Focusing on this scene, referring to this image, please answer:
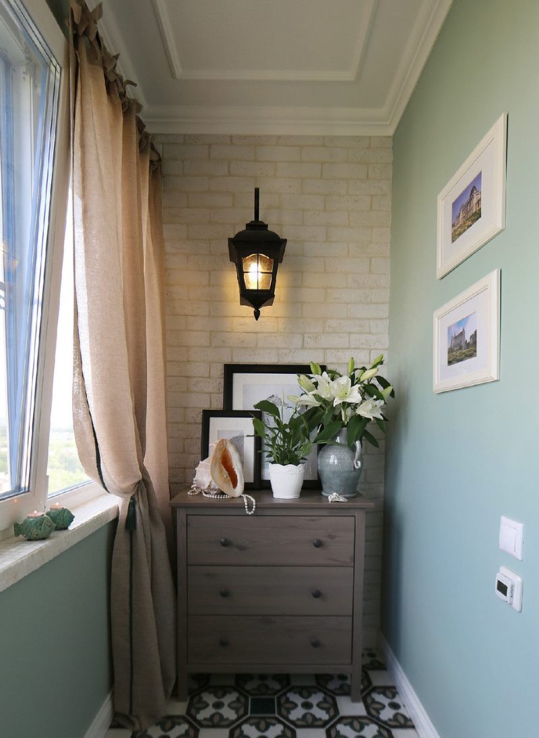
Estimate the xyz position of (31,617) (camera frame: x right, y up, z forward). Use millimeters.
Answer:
(-637, -663, 1383)

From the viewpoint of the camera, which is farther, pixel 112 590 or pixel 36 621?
pixel 112 590

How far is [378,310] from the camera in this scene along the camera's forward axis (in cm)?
269

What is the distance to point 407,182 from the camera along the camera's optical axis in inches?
93.5

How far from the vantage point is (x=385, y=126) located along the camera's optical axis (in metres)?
2.65

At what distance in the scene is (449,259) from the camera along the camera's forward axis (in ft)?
5.75

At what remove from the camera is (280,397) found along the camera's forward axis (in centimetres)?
264

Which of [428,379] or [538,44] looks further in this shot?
[428,379]

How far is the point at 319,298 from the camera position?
106 inches

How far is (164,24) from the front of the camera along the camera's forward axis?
202 cm

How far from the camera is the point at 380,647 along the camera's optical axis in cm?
260

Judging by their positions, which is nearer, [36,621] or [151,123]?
[36,621]

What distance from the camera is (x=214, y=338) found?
2.68 metres

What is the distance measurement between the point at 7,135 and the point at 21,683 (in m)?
1.41

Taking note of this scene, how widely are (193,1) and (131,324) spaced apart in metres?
1.23

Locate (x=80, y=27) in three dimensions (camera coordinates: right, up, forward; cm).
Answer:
(-60, 108, 163)

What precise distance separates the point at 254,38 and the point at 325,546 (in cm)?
212

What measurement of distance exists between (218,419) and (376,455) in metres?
0.84

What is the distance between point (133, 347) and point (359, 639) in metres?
1.54

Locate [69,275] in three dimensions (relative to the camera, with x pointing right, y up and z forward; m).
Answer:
(-0.71, 0.33, 1.83)

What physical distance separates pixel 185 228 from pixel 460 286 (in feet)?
5.04

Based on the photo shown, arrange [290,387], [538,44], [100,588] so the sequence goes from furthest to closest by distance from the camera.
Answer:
[290,387] > [100,588] > [538,44]

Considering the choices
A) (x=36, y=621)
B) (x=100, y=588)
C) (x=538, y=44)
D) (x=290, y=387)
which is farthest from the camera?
(x=290, y=387)
